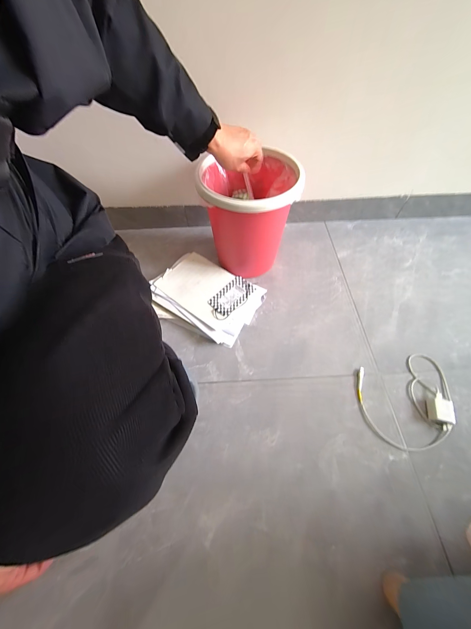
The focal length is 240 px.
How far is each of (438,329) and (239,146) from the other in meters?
0.700

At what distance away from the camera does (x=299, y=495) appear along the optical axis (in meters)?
0.480

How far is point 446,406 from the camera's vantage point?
0.537 metres

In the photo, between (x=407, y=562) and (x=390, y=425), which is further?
(x=390, y=425)

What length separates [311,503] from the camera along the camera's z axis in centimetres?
47.2

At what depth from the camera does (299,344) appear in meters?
0.656

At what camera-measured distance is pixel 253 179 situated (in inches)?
27.05

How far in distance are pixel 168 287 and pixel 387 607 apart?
2.571 feet

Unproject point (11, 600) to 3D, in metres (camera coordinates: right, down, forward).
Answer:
(-0.395, 0.504, 0.420)

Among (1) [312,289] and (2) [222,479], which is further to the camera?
(1) [312,289]

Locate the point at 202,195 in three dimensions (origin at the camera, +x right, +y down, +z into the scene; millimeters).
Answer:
(-74, -269, 537)

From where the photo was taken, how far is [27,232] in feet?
0.816

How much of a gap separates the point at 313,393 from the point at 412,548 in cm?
30.3

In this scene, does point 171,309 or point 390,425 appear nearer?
point 390,425

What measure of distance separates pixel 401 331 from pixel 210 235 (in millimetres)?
687

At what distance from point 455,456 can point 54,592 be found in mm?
819

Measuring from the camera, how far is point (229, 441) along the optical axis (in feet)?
1.760

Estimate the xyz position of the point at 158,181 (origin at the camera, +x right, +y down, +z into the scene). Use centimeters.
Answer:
(-22.3, -38.3, 68.9)

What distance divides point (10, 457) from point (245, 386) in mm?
447

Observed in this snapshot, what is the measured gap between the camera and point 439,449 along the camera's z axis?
1.701 feet

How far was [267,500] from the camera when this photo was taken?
478 millimetres
